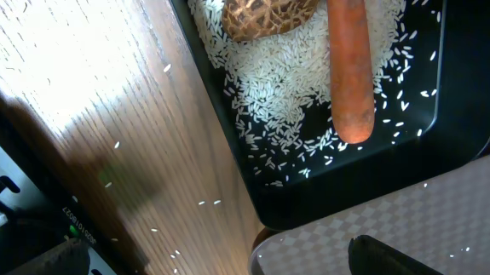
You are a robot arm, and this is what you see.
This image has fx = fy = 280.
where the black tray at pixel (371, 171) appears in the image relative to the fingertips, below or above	above
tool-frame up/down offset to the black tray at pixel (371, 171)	5 cm down
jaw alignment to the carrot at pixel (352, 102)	9 cm to the right and 2 cm up
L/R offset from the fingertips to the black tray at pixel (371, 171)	13 cm to the right
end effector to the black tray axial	14 cm
